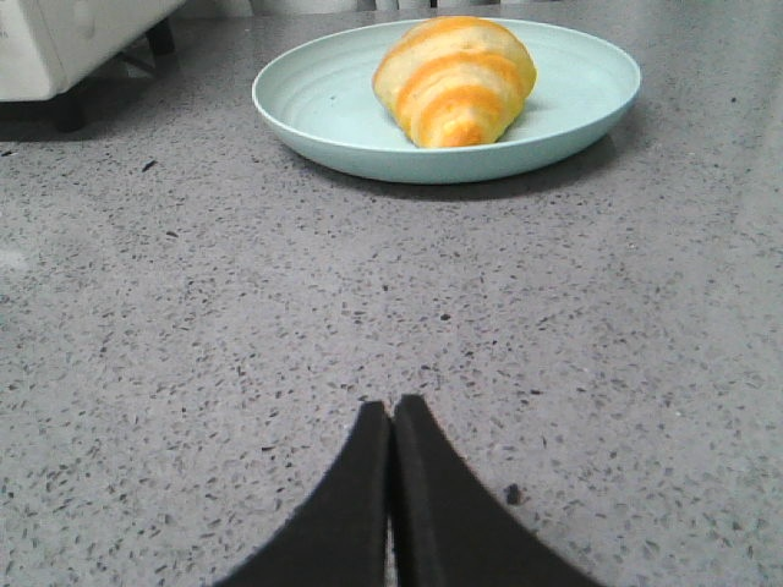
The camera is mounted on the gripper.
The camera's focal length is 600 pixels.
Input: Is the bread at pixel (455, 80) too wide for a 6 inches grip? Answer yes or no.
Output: no
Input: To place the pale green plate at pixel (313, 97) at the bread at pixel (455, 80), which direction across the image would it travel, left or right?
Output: right
